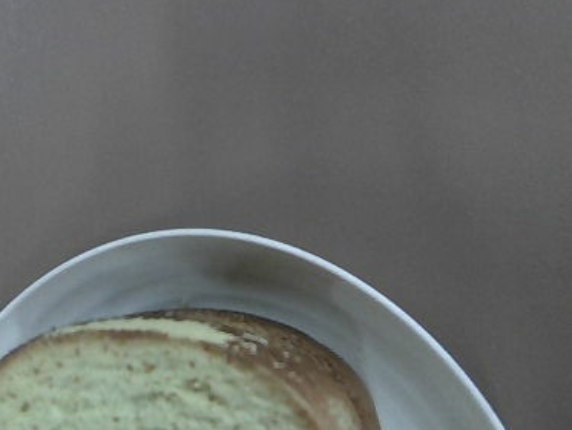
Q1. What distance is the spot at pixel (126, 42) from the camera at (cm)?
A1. about 25.8 cm

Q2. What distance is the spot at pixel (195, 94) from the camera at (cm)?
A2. about 24.5 cm

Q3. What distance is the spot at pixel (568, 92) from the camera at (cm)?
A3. about 20.3 cm

